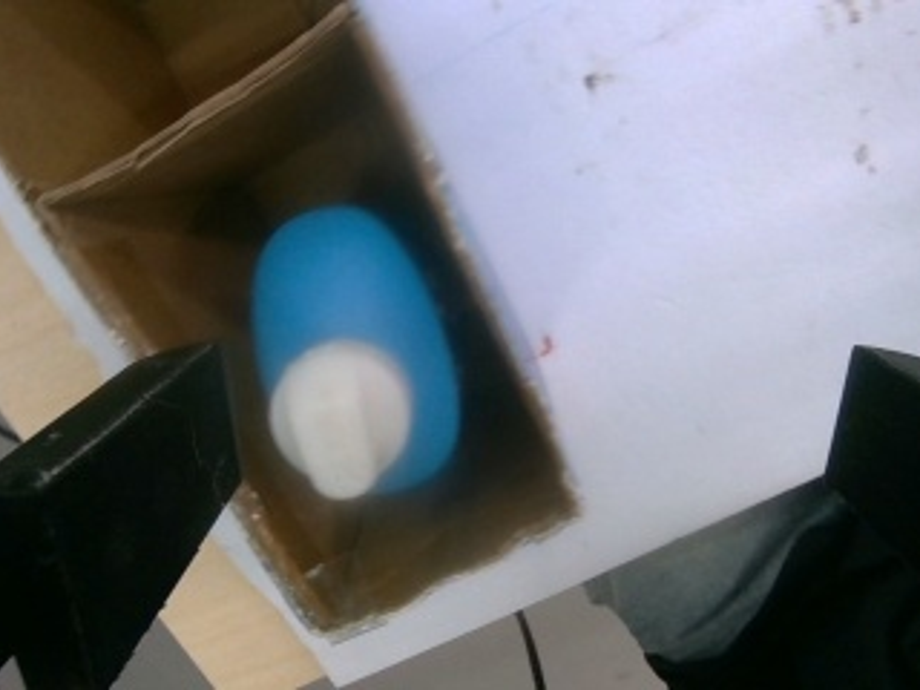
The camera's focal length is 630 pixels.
lens-to-white cap at <337, 418> distance: 14 centimetres
estimated 3D distance, the white cap at <337, 418> to the cardboard divider at <196, 122>: 9 centimetres
the blue bottle at <355, 352> measured width: 5 centimetres
grip width for the white cap at <337, 418>: 3 centimetres
